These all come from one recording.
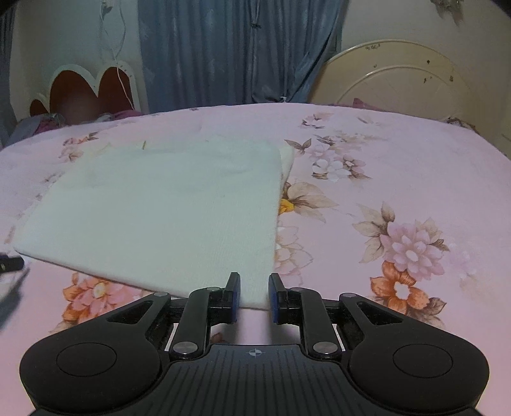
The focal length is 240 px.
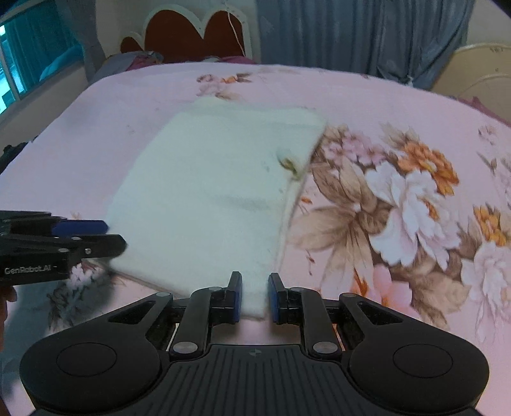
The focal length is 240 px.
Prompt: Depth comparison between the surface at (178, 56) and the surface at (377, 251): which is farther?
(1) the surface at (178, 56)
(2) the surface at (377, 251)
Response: 1

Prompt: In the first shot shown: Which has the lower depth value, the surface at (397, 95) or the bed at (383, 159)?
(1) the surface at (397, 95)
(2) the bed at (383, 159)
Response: 2

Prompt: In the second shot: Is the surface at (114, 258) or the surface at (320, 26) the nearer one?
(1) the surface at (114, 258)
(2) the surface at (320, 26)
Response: 1

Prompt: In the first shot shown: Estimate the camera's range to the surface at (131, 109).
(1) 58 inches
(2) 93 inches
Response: 1

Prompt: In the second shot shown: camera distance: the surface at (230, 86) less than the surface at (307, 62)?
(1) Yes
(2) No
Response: 1

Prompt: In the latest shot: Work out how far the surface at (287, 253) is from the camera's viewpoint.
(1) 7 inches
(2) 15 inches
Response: 1

